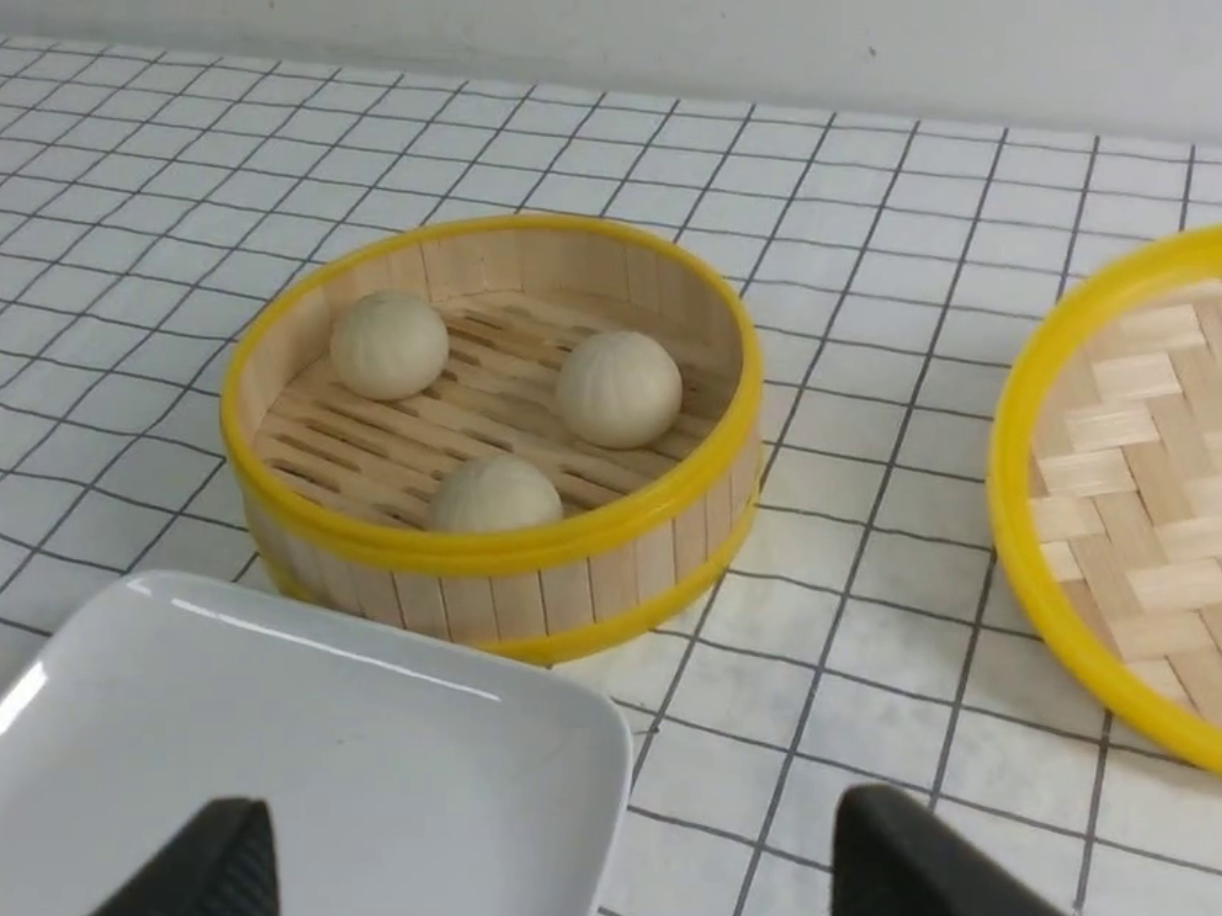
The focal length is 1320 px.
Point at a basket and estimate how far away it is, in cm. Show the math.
Location: (549, 591)
Opposite edges: (223, 439), (759, 439)
Apparent span = 759 - 223 = 536 px
Actual span: about 21.0 cm
Distance = focal length * actual span / apparent span = 1320 * 21.0 / 536 = 51.7 cm
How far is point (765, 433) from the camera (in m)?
0.582
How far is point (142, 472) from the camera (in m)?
0.619
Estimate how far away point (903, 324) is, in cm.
62.6
